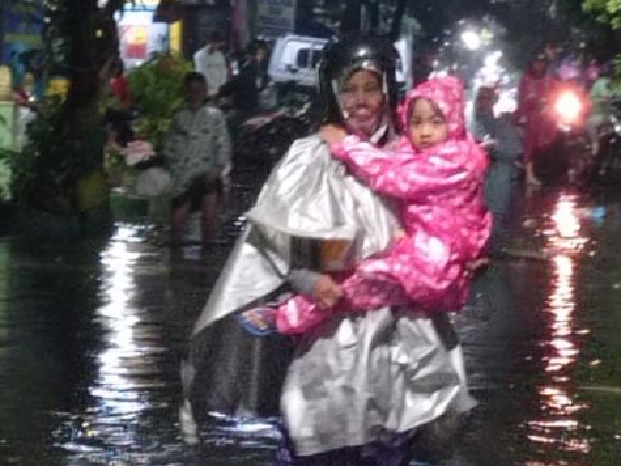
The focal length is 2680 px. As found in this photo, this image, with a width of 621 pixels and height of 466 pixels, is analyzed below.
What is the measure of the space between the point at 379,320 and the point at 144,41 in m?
38.3

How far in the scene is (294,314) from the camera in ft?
34.1

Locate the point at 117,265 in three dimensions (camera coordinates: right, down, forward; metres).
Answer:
(-1.57, 0.26, 21.75)

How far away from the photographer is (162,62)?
35679mm

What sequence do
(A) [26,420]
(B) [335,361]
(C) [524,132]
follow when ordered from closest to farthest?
(B) [335,361], (A) [26,420], (C) [524,132]

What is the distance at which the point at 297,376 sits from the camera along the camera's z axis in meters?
10.4

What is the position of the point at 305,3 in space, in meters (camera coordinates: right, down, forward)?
(-0.15, -6.71, 78.29)

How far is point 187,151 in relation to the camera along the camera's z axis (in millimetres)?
24852

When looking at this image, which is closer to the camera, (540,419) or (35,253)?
(540,419)

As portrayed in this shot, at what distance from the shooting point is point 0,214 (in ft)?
82.6

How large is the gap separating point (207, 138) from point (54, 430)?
42.6 ft

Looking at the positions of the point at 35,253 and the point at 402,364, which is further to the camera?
the point at 35,253

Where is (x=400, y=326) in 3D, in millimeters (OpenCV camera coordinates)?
(349, 361, 10371)

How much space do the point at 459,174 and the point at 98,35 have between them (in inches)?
655

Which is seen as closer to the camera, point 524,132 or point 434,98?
point 434,98

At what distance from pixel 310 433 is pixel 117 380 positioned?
3734 millimetres

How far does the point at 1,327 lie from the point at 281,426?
19.9 ft

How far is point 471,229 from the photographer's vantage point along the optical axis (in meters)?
10.4

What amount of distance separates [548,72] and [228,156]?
53.3 ft

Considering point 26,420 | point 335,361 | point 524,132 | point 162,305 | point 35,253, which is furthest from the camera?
point 524,132

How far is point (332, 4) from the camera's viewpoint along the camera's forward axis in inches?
3021

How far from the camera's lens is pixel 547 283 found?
21.0 m

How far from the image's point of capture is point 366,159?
10386mm
